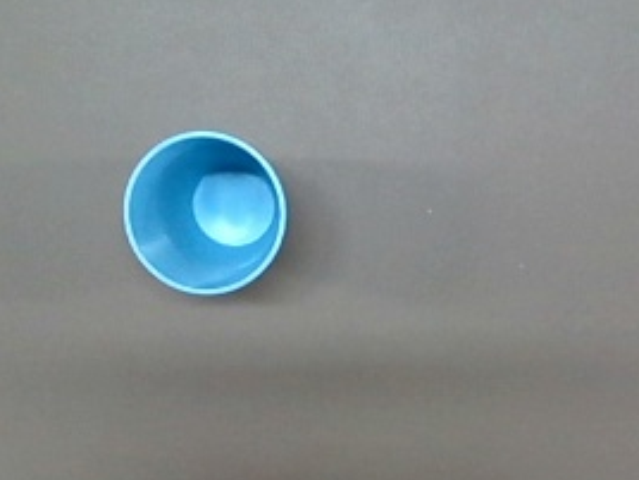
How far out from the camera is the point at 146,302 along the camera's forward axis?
55.5 cm

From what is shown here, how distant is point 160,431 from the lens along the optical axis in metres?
0.559

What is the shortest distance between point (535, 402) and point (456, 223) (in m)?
0.118

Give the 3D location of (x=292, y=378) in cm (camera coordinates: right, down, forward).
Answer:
(-1.6, 8.4, 55.4)

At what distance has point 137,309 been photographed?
21.85 inches

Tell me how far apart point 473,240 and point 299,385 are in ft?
0.444

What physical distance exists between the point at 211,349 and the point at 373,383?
99mm

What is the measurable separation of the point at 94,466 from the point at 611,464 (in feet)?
1.041

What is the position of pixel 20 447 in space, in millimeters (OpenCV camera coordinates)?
(-182, 127, 564)

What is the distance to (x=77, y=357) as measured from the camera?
0.559 meters

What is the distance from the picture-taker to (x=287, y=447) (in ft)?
1.828

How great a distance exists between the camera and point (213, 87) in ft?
1.790

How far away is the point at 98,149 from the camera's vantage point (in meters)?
0.551

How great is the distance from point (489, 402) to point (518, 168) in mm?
139

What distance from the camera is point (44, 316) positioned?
1.833 ft

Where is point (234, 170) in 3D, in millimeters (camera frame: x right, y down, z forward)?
(-47, -38, 542)

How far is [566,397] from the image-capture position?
54.3 cm

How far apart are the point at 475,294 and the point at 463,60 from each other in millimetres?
133
